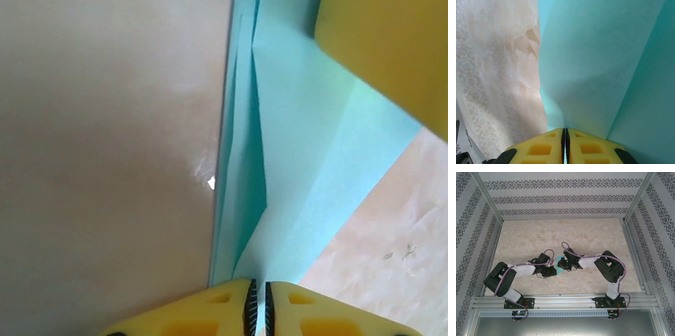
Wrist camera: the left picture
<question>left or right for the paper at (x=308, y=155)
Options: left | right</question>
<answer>right</answer>
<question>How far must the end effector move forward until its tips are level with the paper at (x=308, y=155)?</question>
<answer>0.5 in</answer>
